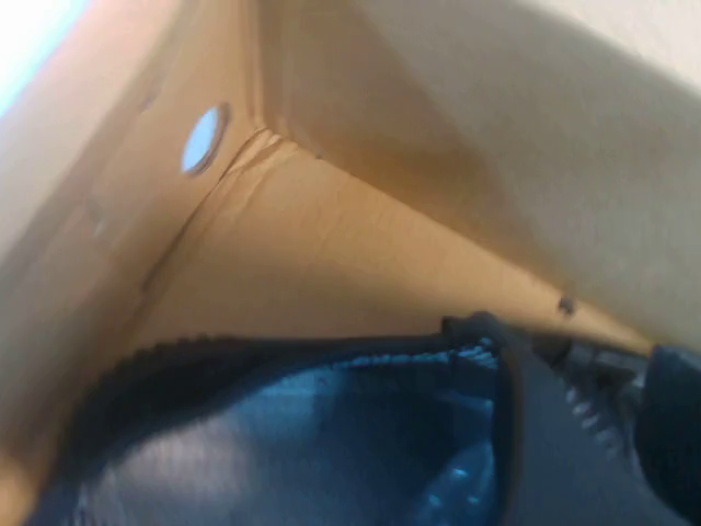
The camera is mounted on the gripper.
[INFO] the spot at pixel (x=395, y=292) vs the spot at pixel (x=140, y=438) nearer camera: The spot at pixel (x=140, y=438)
[INFO] depth reading for the spot at pixel (x=237, y=455): 9 inches
[INFO] the spot at pixel (x=208, y=309) observed depth: 10 inches
[INFO] sensor-to-spot at pixel (x=523, y=277) distance: 11 inches
[INFO] spatial distance the spot at pixel (x=523, y=277) to the spot at pixel (x=537, y=329): 1 inch
[INFO] depth reading for the spot at pixel (x=300, y=378): 9 inches
[INFO] measured depth of the spot at pixel (x=537, y=329): 10 inches
[INFO] spatial distance the spot at pixel (x=395, y=292) to the spot at pixel (x=300, y=378): 2 inches
